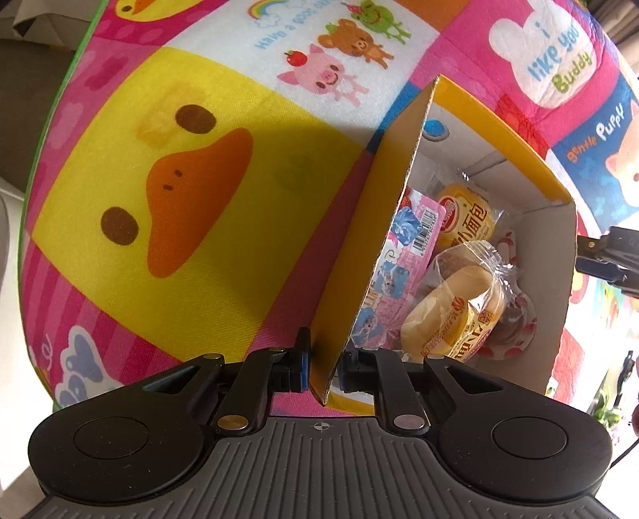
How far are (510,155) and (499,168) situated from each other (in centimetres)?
1.5

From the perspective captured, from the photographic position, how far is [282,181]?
193 mm

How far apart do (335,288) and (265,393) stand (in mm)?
97

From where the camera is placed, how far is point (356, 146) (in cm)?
21.0

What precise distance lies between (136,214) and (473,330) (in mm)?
217

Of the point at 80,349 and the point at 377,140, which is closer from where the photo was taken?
the point at 80,349

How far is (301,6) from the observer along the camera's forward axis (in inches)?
8.43

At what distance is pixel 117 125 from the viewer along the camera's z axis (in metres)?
0.166

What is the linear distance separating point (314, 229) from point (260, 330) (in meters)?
0.074

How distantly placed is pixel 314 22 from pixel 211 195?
196 mm

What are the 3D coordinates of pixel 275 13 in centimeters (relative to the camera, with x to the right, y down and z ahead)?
(-4.2, -23.5, 20.6)

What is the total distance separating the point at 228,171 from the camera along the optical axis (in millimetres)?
183

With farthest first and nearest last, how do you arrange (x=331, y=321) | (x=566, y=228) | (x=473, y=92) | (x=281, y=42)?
(x=473, y=92) → (x=281, y=42) → (x=566, y=228) → (x=331, y=321)

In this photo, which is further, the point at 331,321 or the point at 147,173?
the point at 147,173

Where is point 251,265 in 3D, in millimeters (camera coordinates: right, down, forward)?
(-43, 1, 183)

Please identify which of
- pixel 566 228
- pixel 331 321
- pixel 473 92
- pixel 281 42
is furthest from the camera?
pixel 473 92

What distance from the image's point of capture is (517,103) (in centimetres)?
25.9

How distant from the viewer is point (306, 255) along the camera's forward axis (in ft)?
0.636

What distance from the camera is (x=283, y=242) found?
190 millimetres

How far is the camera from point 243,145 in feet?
0.614

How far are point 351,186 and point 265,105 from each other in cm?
8.6

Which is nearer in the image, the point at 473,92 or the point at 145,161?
the point at 145,161

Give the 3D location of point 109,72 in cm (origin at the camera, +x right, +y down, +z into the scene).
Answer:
(-18.3, -16.7, 17.2)
